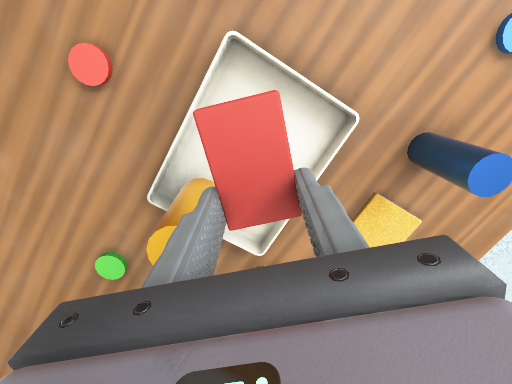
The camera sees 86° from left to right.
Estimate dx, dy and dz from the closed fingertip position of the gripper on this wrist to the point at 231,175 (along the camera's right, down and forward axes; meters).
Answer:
(-0.017, -0.011, -0.017)

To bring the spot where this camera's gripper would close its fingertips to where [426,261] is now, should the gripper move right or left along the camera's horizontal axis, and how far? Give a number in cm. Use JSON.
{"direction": "right", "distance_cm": 3.7}

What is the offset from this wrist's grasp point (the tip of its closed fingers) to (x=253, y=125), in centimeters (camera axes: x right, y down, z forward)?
(-0.4, -3.9, -2.9)

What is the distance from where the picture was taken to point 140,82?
10.51 inches

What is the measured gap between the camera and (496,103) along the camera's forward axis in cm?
28.0

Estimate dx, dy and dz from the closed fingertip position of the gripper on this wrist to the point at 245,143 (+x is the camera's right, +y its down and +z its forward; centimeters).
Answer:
(-0.8, -3.0, -2.5)

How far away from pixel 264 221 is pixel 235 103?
0.076 meters

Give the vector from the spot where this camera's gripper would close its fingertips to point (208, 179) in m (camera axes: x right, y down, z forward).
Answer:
(-0.054, -0.015, 0.115)

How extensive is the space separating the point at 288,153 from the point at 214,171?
0.046m

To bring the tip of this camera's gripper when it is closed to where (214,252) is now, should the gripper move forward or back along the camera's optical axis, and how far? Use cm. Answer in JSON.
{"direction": "back", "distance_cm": 4.3}

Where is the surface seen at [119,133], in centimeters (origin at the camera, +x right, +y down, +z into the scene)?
(-14.1, -6.0, 28.5)

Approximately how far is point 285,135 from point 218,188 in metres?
0.052

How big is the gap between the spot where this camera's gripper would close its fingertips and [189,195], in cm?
9.5

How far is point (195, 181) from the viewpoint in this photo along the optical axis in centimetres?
29.1

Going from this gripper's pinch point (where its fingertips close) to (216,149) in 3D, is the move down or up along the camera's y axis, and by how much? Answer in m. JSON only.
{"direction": "up", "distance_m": 0.026}

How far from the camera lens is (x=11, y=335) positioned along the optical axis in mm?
388

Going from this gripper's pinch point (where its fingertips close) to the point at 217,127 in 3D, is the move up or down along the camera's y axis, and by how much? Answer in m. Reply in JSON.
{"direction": "up", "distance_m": 0.038}

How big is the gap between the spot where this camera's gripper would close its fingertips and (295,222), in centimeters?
15.2

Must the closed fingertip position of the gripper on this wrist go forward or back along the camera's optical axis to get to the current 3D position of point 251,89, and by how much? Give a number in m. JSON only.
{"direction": "forward", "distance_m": 0.081}

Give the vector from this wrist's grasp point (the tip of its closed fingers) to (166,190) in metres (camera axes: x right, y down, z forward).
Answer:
(-0.101, -0.003, 0.119)
